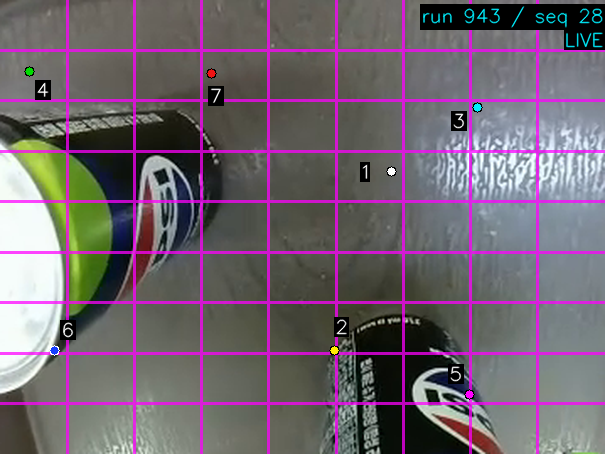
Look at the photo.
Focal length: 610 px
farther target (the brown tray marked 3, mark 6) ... brown tray marked 3
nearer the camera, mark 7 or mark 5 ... mark 5
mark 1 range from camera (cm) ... 20.2
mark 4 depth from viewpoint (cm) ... 20.4
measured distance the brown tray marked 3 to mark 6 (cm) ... 15.2
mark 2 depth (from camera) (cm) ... 21.7
